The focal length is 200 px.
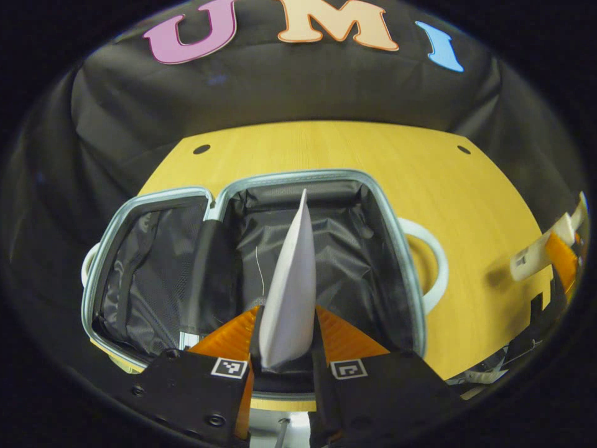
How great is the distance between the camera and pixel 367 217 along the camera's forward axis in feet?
0.884

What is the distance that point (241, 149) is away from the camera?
47.7 centimetres

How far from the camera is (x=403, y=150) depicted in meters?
0.438

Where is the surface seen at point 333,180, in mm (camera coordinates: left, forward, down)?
(-49, 273, -70)

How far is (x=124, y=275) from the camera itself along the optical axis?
8.44 inches

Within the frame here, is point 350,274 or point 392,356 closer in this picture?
point 392,356

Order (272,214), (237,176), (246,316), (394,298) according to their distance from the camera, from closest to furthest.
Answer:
(246,316)
(394,298)
(272,214)
(237,176)

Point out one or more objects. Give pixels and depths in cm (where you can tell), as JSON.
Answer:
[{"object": "pale green suitcase", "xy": [413, 274], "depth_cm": 17.0}, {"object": "wooden table", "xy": [328, 149], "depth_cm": 44.7}, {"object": "pump bottle", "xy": [539, 248]}, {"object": "white squeeze tube", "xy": [291, 280]}]

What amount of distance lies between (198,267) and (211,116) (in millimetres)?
559

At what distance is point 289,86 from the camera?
435 millimetres

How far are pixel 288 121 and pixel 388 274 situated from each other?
565 mm

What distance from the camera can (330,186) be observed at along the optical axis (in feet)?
0.909

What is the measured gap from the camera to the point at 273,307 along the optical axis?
0.090 meters

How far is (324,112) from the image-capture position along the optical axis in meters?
0.521

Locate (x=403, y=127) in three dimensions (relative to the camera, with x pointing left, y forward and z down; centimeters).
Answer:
(-35.1, 52.4, -36.3)

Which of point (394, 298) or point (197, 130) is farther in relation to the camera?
point (197, 130)

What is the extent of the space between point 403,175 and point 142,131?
0.833 m

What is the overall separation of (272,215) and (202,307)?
0.182 metres
